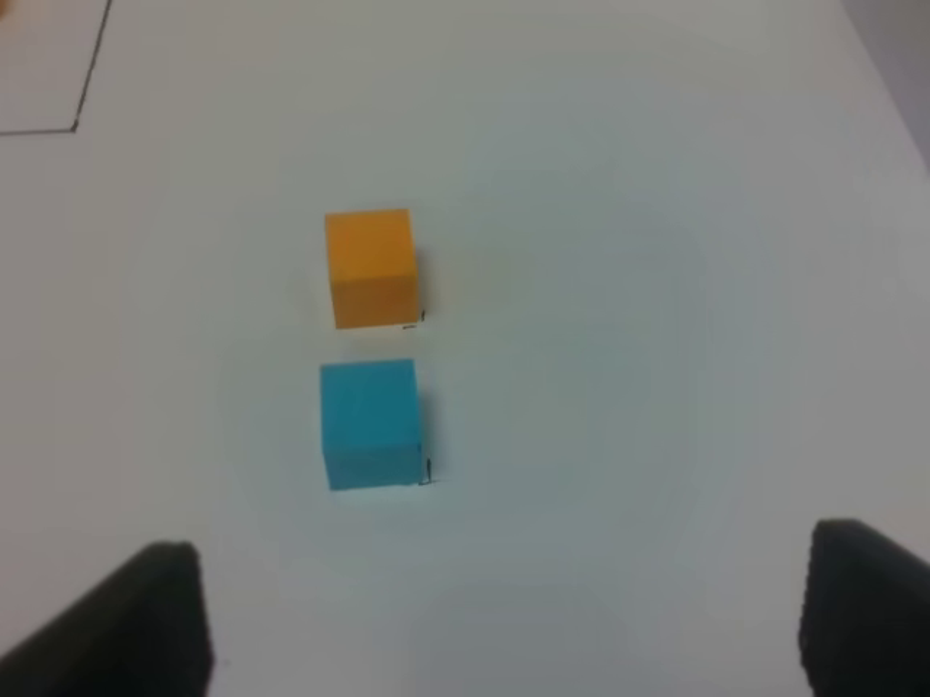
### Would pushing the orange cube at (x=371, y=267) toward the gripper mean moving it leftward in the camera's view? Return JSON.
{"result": "no"}

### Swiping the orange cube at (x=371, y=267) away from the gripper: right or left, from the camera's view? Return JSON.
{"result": "left"}

